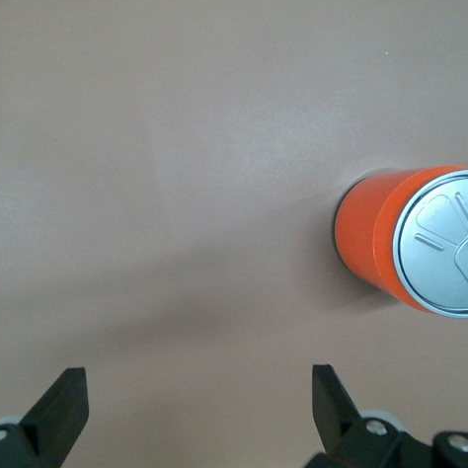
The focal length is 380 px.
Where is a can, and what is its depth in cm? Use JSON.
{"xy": [441, 236], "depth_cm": 41.7}
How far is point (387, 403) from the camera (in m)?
0.656
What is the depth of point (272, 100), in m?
0.602
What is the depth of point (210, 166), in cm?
61.4
